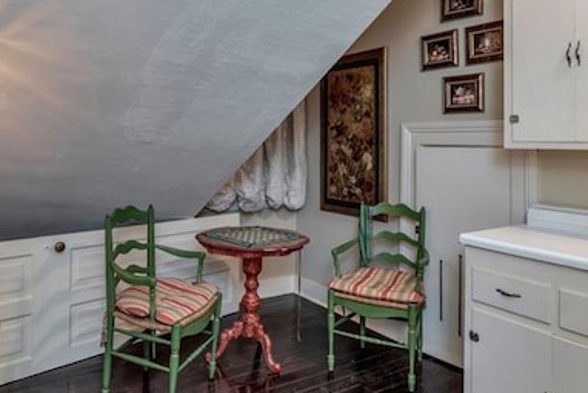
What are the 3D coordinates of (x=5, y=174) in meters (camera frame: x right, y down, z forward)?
(-1.39, -0.11, 2.34)

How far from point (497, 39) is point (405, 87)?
0.69m

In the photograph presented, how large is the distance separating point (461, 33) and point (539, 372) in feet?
5.88

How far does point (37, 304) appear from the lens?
2.84m

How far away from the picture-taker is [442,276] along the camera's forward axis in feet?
9.77

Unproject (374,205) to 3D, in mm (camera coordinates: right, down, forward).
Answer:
(558, 56, 3384)

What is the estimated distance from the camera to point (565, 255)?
71.5 inches

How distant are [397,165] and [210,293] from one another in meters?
1.46

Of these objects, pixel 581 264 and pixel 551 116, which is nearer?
pixel 581 264

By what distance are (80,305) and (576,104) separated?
2861 mm

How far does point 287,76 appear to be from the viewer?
230cm

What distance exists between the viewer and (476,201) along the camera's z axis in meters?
2.76

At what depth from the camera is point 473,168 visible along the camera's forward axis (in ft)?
9.02

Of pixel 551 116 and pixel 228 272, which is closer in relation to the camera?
pixel 551 116

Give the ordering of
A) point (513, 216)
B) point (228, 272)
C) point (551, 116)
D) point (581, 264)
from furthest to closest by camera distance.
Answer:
point (228, 272) > point (513, 216) > point (551, 116) > point (581, 264)

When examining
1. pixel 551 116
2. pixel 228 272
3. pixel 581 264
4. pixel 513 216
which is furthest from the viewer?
pixel 228 272

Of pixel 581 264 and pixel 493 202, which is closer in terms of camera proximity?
pixel 581 264

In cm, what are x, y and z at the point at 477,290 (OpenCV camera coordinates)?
(79, 40, 213)

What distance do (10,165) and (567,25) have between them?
2.56 metres

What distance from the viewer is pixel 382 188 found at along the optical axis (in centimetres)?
336

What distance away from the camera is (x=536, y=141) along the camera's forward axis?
2171 millimetres

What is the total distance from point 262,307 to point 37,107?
2.45 metres

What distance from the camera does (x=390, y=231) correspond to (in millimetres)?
3267
